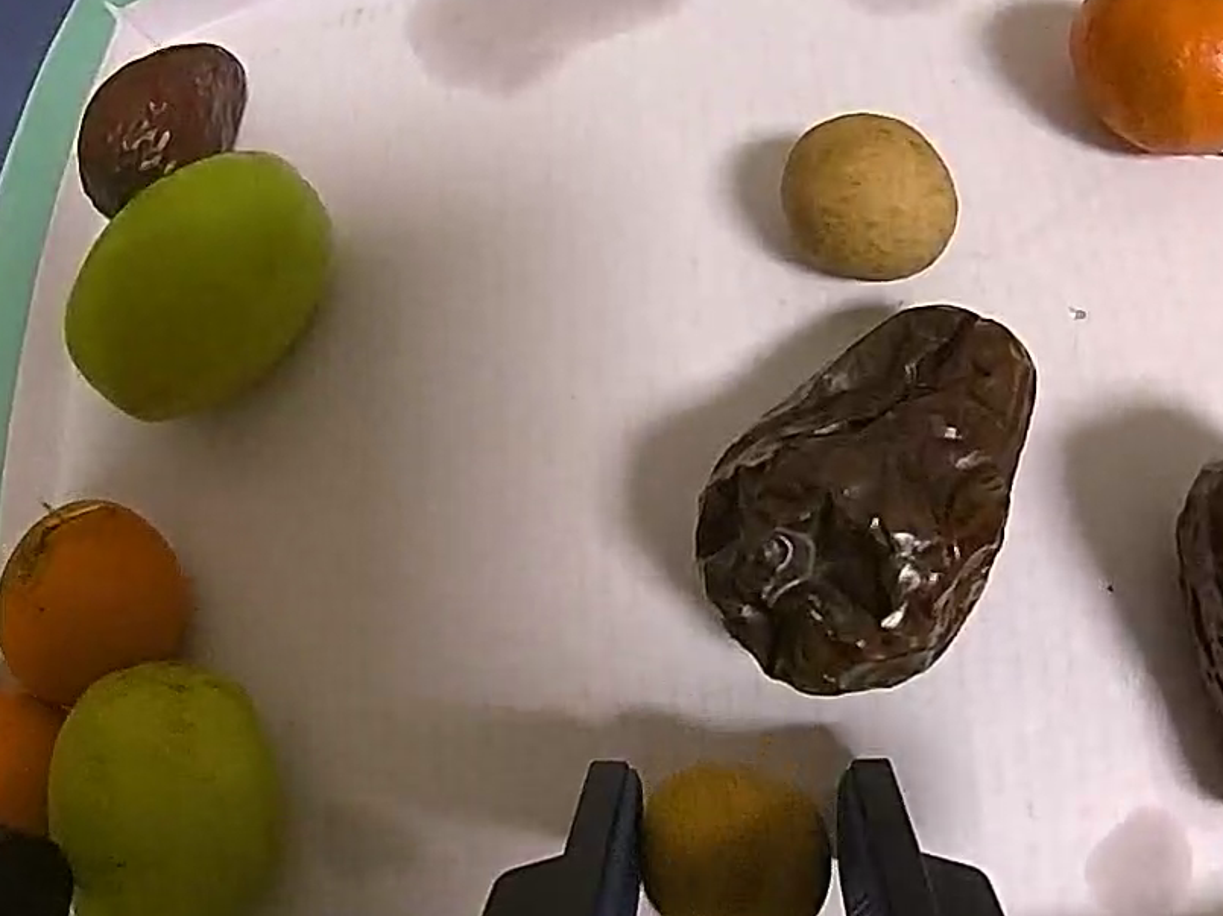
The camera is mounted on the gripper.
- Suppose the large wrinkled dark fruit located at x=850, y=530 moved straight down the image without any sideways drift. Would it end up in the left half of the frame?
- no
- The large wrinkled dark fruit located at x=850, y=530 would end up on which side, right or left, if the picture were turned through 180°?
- left
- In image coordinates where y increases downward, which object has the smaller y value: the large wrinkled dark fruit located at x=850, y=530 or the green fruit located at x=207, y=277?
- the green fruit
